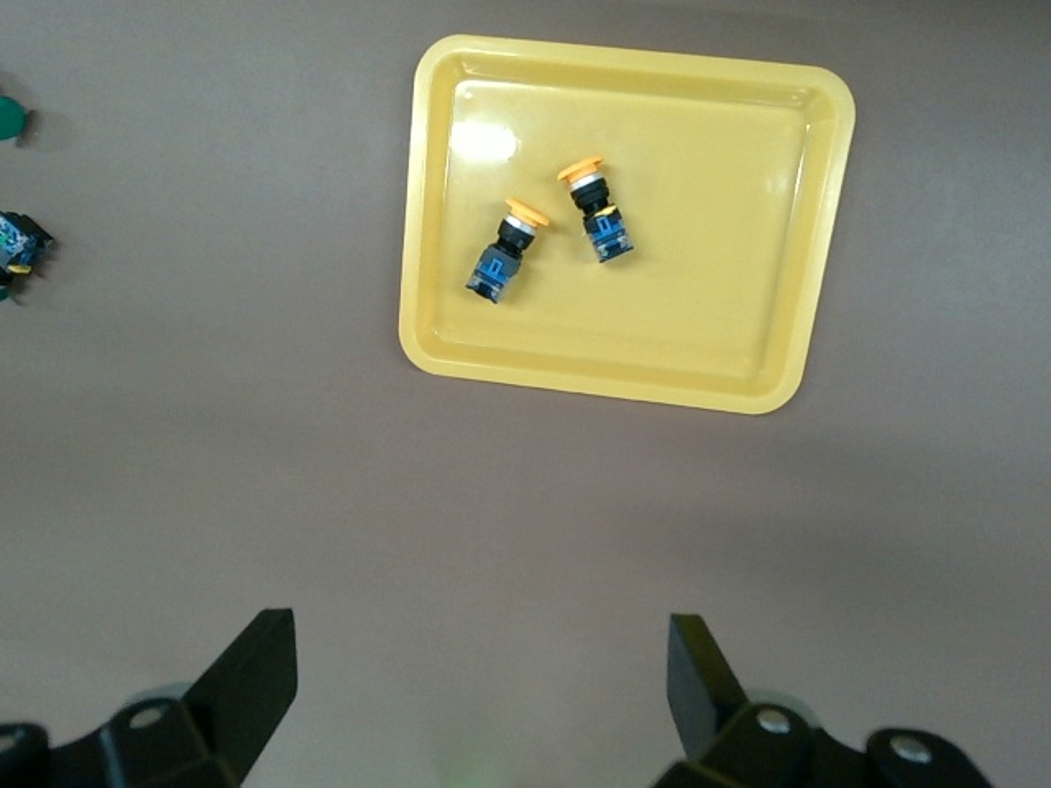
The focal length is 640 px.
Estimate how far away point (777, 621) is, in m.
0.59
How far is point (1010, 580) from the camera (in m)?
0.56
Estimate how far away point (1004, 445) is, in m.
0.54
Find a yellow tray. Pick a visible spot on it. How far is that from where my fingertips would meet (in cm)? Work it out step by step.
Where the fingertips would meet: pixel (487, 627), depth ≈ 16.4 cm
Yellow tray: pixel (725, 151), depth ≈ 50.6 cm
Forward = object depth − fingertip depth = 50.6 − 16.4 = 34.2 cm
Right of the fingertips ≈ 16.7 cm
Down from the fingertips ≈ -25.6 cm
Distance = √(forward² + right² + down²) = √(34.2² + 16.7² + (-25.6)²) = 45.9 cm
